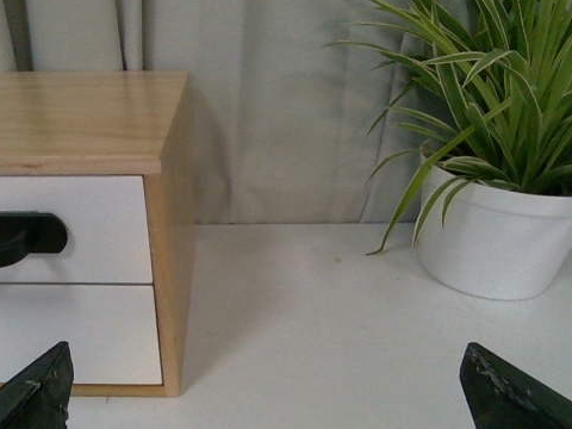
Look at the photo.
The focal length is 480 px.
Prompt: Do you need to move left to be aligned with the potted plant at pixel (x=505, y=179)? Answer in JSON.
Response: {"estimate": false}

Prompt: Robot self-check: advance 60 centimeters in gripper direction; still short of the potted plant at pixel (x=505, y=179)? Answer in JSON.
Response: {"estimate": false}

